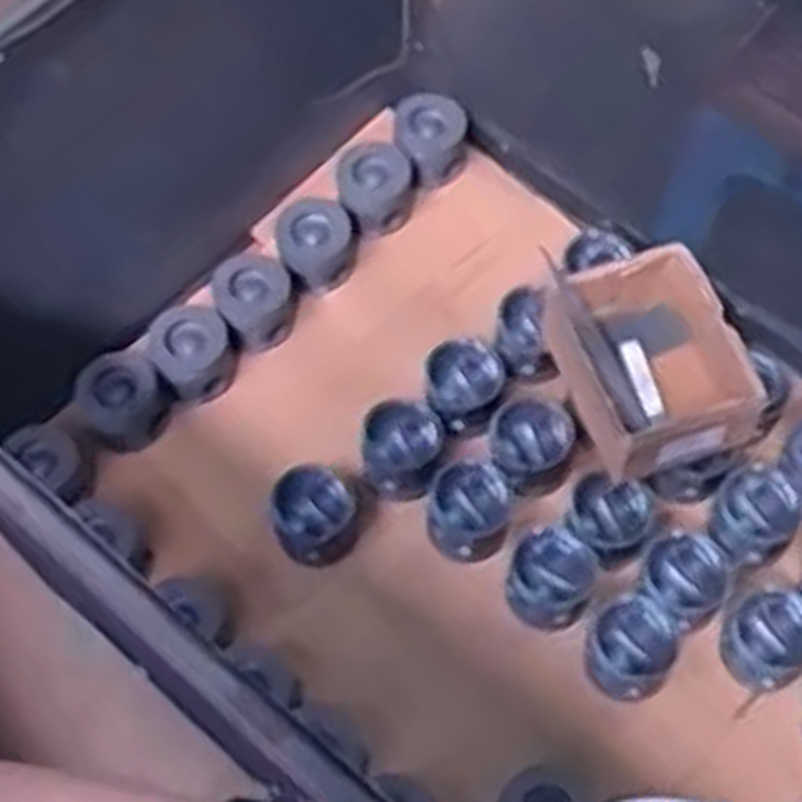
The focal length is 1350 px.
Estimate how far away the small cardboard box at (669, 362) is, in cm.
141.3
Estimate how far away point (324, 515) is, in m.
1.379
